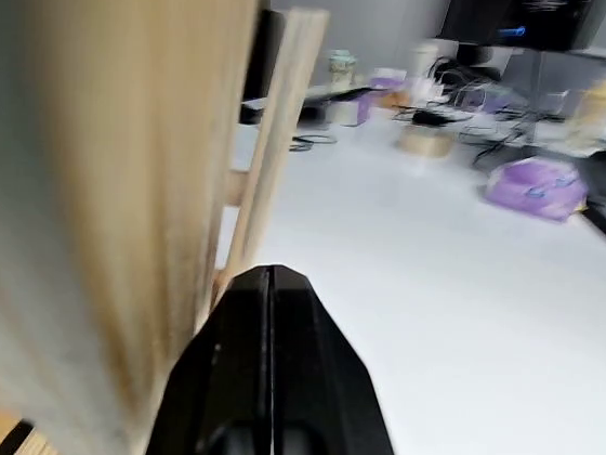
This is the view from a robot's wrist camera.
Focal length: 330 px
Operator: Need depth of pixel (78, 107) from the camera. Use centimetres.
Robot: Approx. 5.9 cm
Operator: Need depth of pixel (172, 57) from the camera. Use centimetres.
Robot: Approx. 7.4 cm
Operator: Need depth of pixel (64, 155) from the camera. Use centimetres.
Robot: Approx. 6.0 cm
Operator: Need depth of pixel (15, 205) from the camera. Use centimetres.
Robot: Approx. 5.8 cm
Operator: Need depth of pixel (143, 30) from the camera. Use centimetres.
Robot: Approx. 6.6 cm
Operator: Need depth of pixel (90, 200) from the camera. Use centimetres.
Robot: Approx. 6.5 cm
